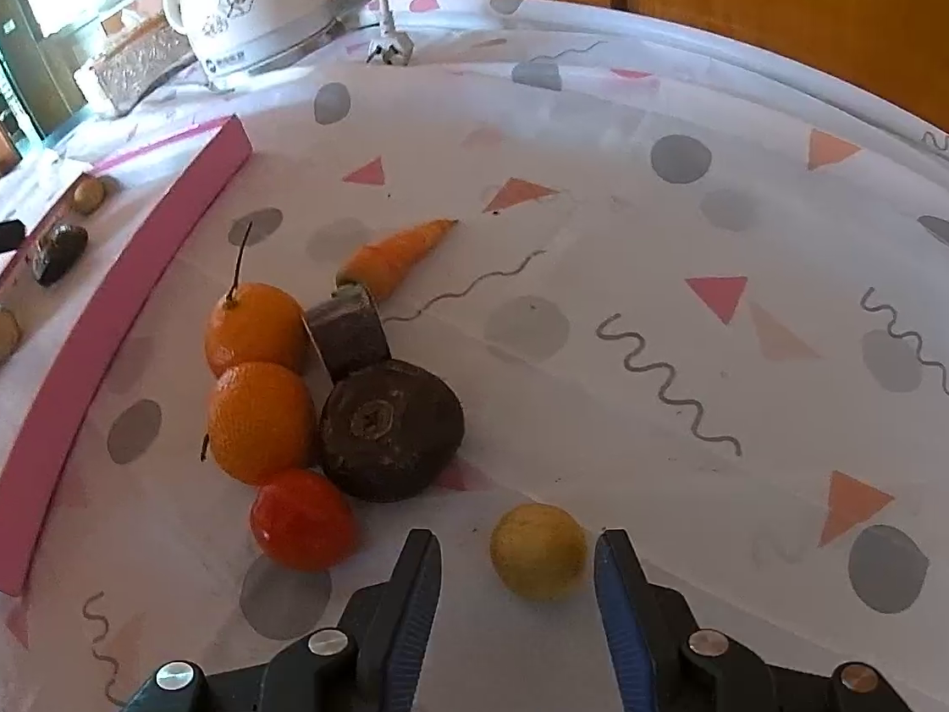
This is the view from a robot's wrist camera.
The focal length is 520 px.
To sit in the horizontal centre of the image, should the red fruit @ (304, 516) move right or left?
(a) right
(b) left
(a)
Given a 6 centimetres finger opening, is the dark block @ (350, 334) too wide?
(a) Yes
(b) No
(b)
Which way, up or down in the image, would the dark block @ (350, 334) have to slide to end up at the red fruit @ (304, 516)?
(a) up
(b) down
(b)
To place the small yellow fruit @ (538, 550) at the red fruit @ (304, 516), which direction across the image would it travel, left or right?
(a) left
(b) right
(a)
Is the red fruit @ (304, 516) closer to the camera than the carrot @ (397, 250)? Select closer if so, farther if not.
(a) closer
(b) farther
(a)
